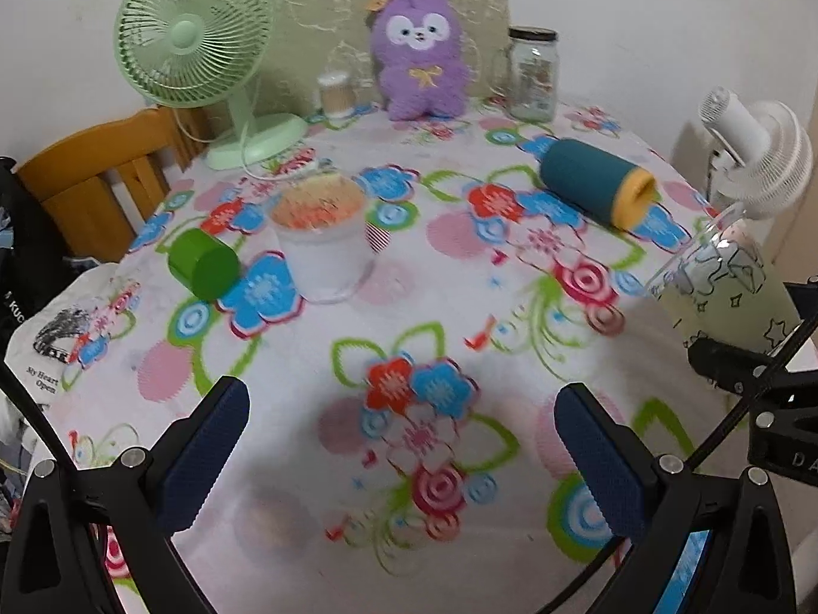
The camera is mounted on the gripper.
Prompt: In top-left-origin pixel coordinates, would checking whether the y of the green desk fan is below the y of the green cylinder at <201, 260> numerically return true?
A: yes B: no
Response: A

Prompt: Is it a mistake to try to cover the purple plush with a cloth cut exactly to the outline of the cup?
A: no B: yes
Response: B

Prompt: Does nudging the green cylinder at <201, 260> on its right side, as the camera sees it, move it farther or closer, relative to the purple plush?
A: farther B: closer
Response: A

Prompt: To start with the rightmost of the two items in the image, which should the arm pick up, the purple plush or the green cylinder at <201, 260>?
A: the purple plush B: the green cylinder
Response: A

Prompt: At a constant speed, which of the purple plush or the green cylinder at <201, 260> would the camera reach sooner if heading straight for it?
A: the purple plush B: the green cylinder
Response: B

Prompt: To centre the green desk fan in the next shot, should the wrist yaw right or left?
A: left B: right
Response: A

